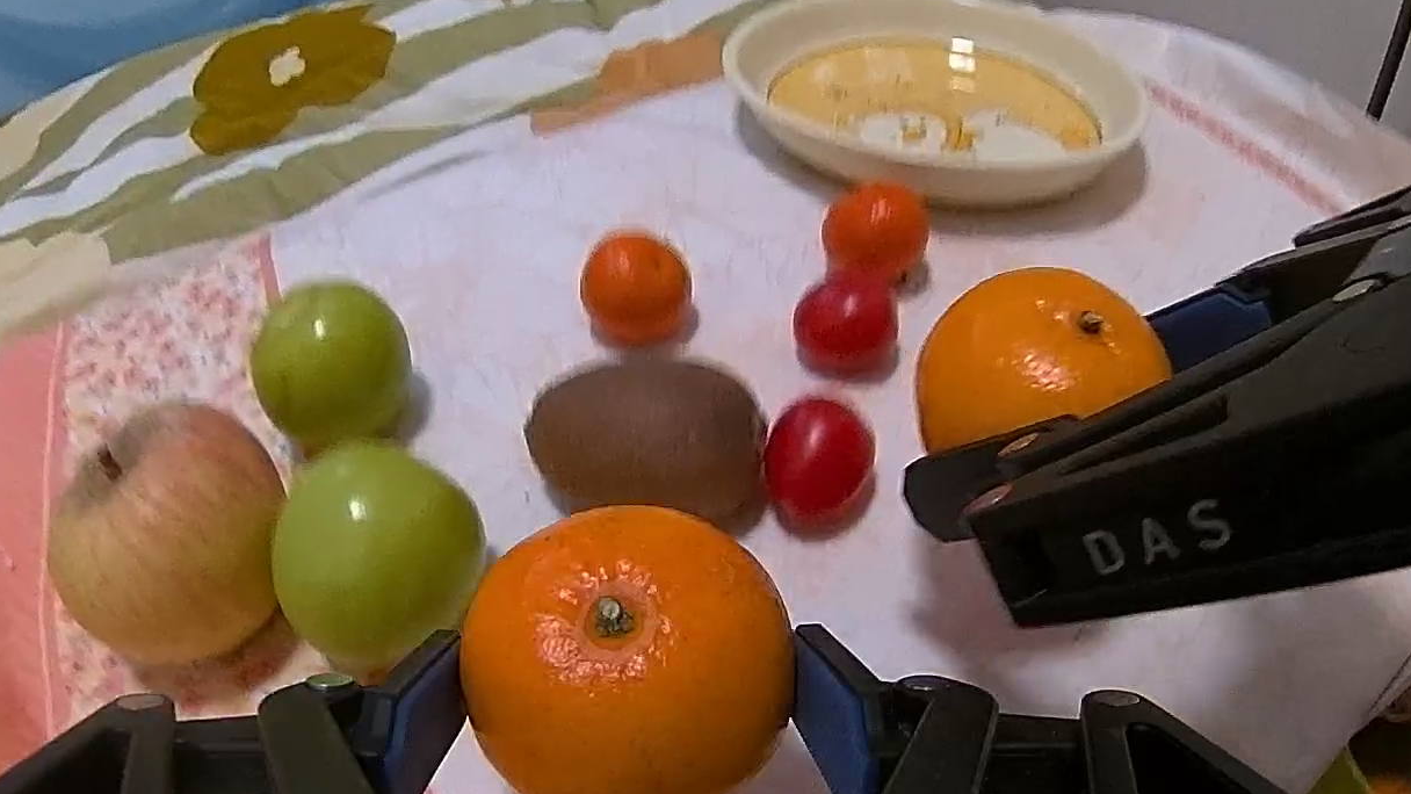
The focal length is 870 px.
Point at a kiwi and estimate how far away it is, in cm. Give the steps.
Location: (667, 433)
Edge pixels: (527, 424), (761, 448)
Size in the image = √((761 − 527)² + (448 − 424)²) = 235 px
True size ≈ 6.4 cm
Depth = focal length × true size / size in the image = 870 × 6.4 / 235 = 23.7 cm
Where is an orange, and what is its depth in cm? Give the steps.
Location: (629, 652)
Edge pixels: (464, 693), (789, 642)
Size in the image = √((789 − 464)² + (693 − 642)²) = 329 px
True size ≈ 5.2 cm
Depth = focal length × true size / size in the image = 870 × 5.2 / 329 = 13.8 cm
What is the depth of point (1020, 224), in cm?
31.6
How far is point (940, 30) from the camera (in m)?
0.415
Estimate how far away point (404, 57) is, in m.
0.832
